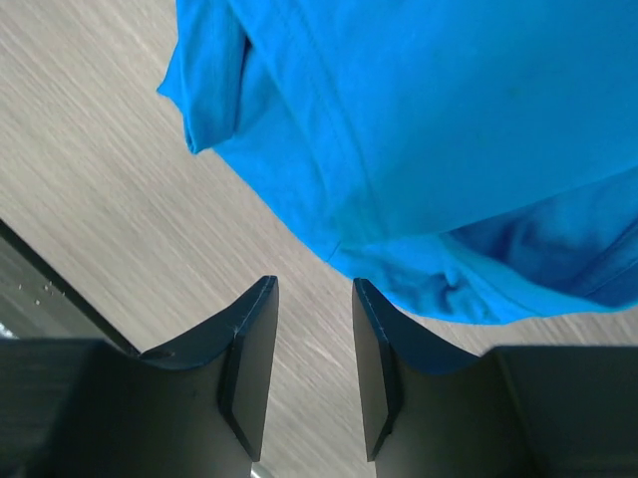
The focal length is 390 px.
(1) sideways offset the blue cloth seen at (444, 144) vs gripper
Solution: Right by 50 mm
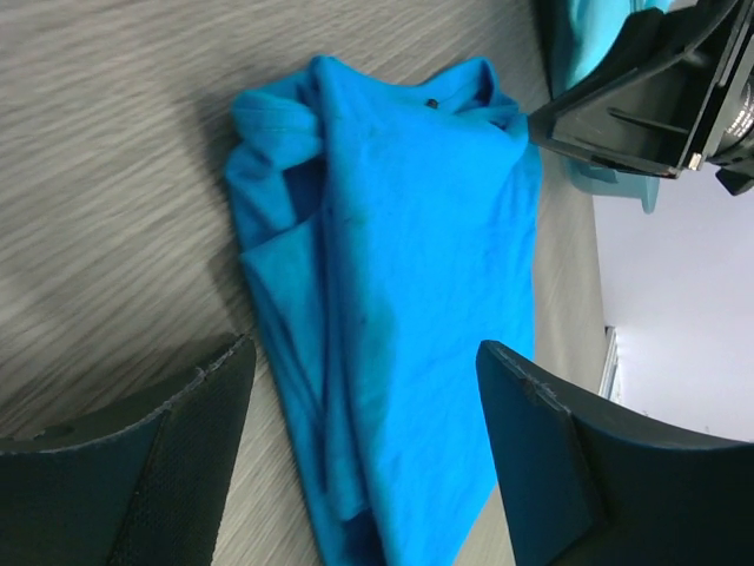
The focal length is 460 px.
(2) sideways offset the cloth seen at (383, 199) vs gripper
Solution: Right by 5 mm
